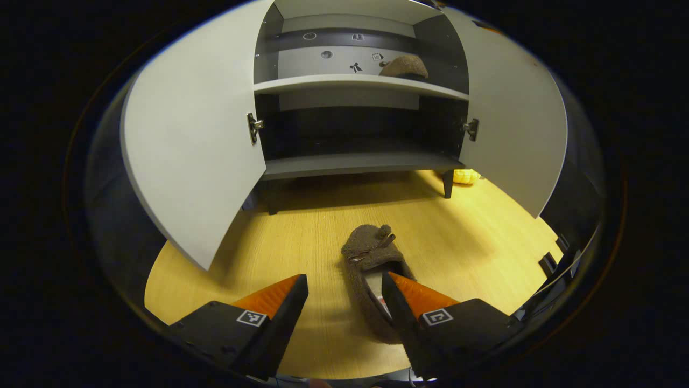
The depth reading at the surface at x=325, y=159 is 366 mm.
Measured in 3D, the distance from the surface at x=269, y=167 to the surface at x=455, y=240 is 436 mm.
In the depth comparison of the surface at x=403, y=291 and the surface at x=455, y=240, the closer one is the surface at x=403, y=291.
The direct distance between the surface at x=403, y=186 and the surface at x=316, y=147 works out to 285 mm.
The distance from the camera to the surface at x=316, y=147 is 437 mm.
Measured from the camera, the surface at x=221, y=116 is 156 mm away.
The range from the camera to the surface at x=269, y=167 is 336 mm.
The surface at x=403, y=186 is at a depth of 496 mm.
